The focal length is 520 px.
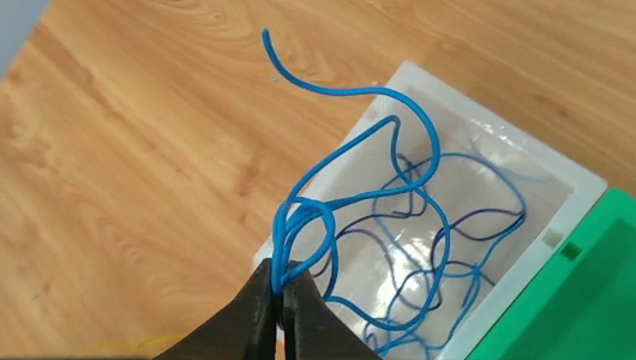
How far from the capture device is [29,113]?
512mm

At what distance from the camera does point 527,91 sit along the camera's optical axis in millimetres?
335

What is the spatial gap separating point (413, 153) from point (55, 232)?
0.335 meters

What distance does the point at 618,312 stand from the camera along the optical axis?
286 mm

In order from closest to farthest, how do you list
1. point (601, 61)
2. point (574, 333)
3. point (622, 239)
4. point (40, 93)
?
point (622, 239), point (574, 333), point (601, 61), point (40, 93)

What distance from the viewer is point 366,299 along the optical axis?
0.340 meters

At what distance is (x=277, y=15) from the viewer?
0.422m

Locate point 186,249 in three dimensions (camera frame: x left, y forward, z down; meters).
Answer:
(0.105, 0.406, 0.055)

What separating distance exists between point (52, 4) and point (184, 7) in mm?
174

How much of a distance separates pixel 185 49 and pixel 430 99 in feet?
0.842

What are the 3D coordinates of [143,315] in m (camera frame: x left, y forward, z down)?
(0.141, 0.409, 0.109)

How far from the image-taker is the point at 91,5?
51.0 cm

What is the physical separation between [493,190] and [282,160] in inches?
6.05

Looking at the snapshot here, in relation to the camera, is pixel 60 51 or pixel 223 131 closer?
pixel 223 131

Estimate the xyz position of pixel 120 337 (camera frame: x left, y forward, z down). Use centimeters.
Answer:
(16.2, 41.2, 12.9)

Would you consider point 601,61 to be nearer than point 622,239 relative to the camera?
No

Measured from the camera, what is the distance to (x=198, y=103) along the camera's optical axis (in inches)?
17.07

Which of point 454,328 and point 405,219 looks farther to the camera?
point 405,219

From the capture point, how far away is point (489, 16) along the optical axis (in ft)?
1.169

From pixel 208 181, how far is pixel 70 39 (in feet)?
0.770

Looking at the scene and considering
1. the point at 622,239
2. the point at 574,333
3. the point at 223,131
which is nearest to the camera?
the point at 622,239

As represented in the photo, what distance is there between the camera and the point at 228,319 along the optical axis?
0.095 meters

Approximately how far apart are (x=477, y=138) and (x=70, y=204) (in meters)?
0.369
